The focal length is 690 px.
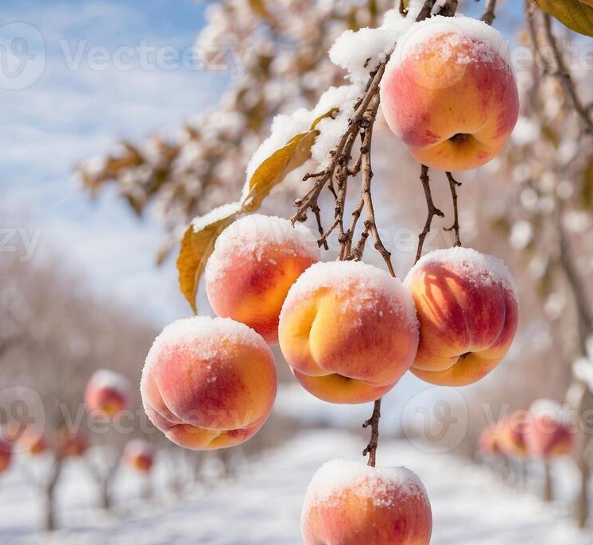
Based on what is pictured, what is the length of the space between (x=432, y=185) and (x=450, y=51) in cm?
610

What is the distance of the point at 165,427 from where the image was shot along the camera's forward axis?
84 cm

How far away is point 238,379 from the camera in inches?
29.2

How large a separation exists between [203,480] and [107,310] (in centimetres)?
563

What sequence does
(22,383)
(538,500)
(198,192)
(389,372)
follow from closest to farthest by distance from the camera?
1. (389,372)
2. (198,192)
3. (538,500)
4. (22,383)

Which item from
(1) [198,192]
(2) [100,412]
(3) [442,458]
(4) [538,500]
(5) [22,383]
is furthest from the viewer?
(3) [442,458]

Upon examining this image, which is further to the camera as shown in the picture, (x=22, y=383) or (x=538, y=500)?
(x=22, y=383)

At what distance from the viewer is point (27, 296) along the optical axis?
48.8ft

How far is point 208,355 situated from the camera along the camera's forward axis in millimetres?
741

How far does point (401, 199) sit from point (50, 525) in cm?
737

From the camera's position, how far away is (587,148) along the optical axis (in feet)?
11.0

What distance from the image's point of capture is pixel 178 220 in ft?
11.7

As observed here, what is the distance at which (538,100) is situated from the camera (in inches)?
129

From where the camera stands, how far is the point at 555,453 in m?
5.32

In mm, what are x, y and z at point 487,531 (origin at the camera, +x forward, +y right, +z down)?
(8427, 2348, 3185)

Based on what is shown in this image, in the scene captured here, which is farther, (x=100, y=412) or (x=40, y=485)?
(x=40, y=485)

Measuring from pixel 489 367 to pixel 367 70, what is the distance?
1.22 feet

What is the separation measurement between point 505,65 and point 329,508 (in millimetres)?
518

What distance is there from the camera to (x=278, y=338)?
80 centimetres

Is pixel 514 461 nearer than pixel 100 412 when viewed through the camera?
No

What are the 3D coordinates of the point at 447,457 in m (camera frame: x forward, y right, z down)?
(22.81, 5.03, 6.13)

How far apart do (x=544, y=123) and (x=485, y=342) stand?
2.90 m

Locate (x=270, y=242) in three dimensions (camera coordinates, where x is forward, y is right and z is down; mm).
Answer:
(776, -29, -33)
